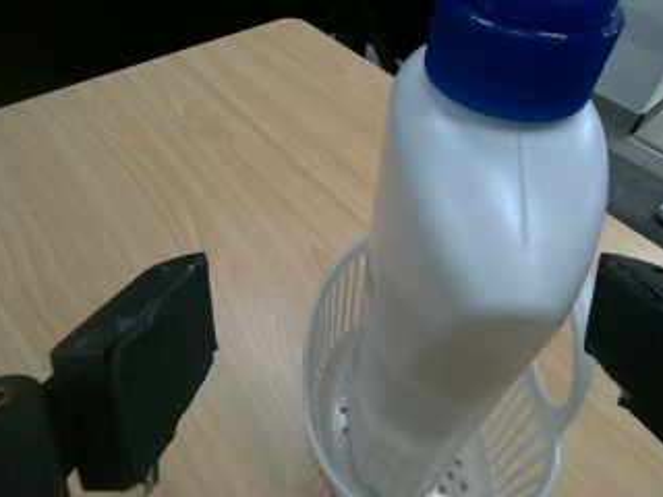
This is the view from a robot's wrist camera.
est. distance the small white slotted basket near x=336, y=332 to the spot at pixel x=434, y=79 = 0.155 m
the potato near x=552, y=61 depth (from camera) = can't see any potato
